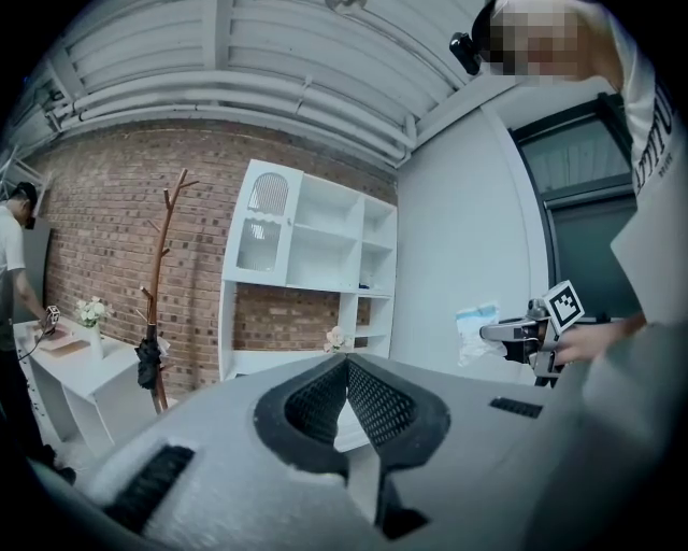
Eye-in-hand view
Prompt: In the actual world, the surface at <234, 342> is how far from the surface at <445, 136> in mm?
Response: 2395

Prompt: Guess how far the surface at <458, 257> is from the lens. Give it in mm.
Response: 1009

Prompt: Camera-to-surface at <234, 342> range in mm?
Response: 897

Prompt: What's the length of the vector from the surface at <458, 257> to the surface at <349, 210> in mm?
Response: 853

Prompt: If I'm looking through this camera, how far away is the surface at <259, 137> in mm?
Response: 1004

Prompt: How far does the camera sit from the surface at <349, 210> in mm?
Response: 1140

Prompt: Which is further into the scene, the surface at <445, 136> or the surface at <483, 206>?
Response: surface at <445, 136>

